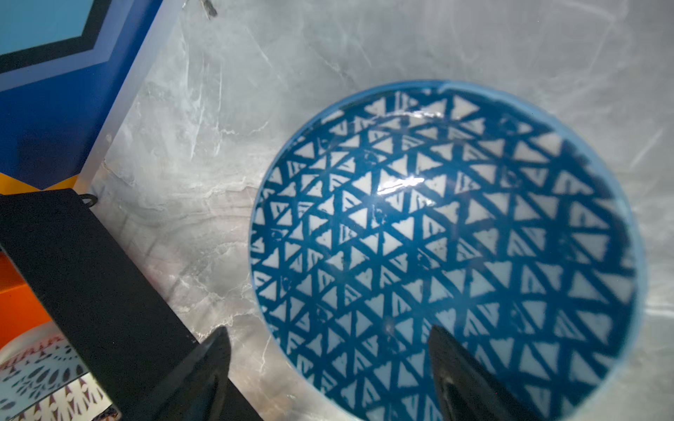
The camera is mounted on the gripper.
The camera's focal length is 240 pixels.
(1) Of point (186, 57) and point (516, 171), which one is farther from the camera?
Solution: In this photo, of point (516, 171) and point (186, 57), the more distant one is point (186, 57).
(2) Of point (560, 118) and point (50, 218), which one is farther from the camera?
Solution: In this photo, of point (50, 218) and point (560, 118), the more distant one is point (50, 218).
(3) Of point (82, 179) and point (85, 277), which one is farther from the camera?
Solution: In this photo, of point (85, 277) and point (82, 179), the more distant one is point (82, 179).
